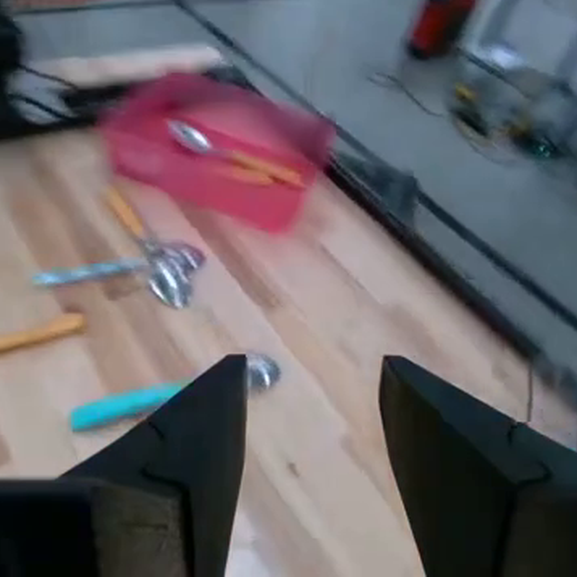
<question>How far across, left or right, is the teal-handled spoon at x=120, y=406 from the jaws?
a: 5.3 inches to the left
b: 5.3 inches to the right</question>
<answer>a: 5.3 inches to the left</answer>
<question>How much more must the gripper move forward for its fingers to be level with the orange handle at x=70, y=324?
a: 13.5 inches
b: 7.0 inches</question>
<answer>a: 13.5 inches</answer>
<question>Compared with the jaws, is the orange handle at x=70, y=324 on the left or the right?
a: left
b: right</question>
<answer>a: left</answer>
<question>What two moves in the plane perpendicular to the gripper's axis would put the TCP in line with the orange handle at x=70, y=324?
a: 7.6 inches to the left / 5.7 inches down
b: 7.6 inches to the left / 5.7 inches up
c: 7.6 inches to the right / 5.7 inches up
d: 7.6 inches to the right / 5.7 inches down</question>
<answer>a: 7.6 inches to the left / 5.7 inches down</answer>
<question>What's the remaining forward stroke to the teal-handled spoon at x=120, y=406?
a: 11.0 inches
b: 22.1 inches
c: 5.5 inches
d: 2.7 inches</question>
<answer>a: 11.0 inches</answer>
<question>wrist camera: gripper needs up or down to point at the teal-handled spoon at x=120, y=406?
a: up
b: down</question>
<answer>b: down</answer>
